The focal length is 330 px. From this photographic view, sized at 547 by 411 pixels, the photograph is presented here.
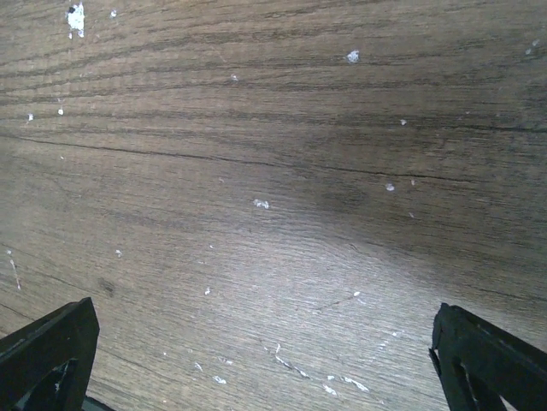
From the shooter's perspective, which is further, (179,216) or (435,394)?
(179,216)

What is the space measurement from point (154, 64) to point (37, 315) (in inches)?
8.41

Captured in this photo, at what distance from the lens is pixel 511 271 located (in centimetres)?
12.5

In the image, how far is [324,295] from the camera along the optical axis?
0.518 feet

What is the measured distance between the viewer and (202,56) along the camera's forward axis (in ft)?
0.565

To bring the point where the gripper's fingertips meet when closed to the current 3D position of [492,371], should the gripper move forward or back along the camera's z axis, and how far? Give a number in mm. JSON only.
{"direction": "back", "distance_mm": 22}

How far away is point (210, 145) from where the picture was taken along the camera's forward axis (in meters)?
0.176

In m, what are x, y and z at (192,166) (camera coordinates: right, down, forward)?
(-0.043, -0.021, 0.181)

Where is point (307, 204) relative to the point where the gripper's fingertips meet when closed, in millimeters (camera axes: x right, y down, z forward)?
(15, -35, 62)

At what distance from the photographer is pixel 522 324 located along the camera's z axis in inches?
4.95

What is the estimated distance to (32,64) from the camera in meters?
0.229

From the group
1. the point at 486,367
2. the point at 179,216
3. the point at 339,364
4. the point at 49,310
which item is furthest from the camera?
the point at 49,310

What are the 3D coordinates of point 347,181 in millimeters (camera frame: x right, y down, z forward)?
(33, -10, 148)

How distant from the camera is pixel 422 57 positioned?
5.15 inches

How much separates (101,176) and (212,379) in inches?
5.57

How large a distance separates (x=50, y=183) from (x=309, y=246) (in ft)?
0.632

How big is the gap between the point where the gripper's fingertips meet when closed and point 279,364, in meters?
0.090

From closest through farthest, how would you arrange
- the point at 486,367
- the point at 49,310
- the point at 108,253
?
1. the point at 486,367
2. the point at 108,253
3. the point at 49,310

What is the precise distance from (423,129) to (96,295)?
0.223 metres

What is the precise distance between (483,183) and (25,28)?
294 mm

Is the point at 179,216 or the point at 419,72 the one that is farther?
the point at 179,216

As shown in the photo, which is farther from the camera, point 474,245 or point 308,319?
point 308,319

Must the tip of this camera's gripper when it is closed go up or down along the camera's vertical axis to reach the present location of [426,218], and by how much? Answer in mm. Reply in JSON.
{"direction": "up", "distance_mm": 29}

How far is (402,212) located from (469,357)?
6.8cm

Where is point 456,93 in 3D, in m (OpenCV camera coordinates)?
(0.071, -0.043, 0.127)

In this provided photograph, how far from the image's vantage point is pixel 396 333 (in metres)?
0.146

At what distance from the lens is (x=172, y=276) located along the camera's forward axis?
195 millimetres
